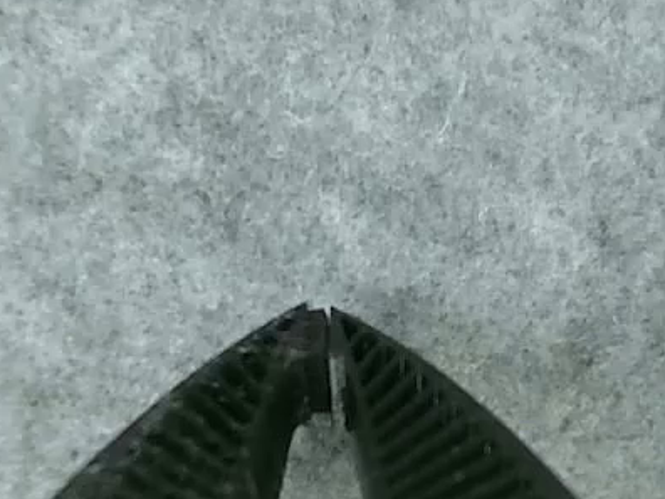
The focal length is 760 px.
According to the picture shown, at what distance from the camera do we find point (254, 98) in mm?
131

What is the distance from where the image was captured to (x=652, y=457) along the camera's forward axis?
143 millimetres

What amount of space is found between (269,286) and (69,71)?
0.160 feet

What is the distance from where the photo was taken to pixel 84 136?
5.06 inches

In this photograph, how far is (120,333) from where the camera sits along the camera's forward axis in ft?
0.43

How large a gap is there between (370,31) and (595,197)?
0.167 feet

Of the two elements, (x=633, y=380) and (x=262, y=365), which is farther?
(x=633, y=380)

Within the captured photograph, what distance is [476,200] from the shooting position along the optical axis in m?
0.14

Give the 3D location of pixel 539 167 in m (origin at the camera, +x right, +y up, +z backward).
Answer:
(0.038, 0.015, -0.137)

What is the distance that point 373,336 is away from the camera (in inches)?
4.72

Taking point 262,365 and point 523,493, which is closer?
point 523,493

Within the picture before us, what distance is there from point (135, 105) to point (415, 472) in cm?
7.6

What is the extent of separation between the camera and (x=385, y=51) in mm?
133

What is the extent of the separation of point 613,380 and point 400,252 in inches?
1.85

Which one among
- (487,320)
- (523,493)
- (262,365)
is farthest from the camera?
(487,320)

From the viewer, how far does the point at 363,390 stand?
10.8 centimetres

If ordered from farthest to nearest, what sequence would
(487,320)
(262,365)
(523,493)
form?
(487,320), (262,365), (523,493)

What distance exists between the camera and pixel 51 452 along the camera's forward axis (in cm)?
13.0

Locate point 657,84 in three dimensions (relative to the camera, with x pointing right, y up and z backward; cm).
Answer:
(6.0, 3.0, -13.9)

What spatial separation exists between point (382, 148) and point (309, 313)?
0.03m

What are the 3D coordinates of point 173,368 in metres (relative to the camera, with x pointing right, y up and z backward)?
(-0.027, -0.021, -0.132)

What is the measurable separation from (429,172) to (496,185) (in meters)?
0.01
